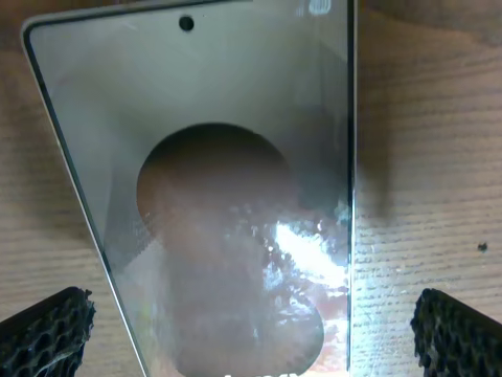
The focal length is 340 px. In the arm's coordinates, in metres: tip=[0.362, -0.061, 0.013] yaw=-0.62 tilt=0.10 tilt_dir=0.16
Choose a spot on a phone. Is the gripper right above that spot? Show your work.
Phone: pixel (198, 89)
Going straight down, the gripper lands at: (249, 280)
Offset right in the image ≈ -0.013 m
Offset up in the image ≈ 0.058 m
Image right, in the arm's axes = (cos(yaw), sin(yaw)) = (cos(-0.62), sin(-0.62)) = (0.814, -0.581)
Image up, in the arm's axes = (-sin(yaw), cos(yaw)) = (0.581, 0.814)
Move = offset right × image right + offset up × image up = -0.013 × (0.814, -0.581) + 0.058 × (0.581, 0.814) = (0.023, 0.055) m
Goal = tip + move = (0.362, -0.061) + (0.023, 0.055) = (0.385, -0.006) m
Distance to move = √(0.023² + 0.055²) = 0.060 m
Lined up (within 0.02 m)? 0.060 ≥ 0.02, so no
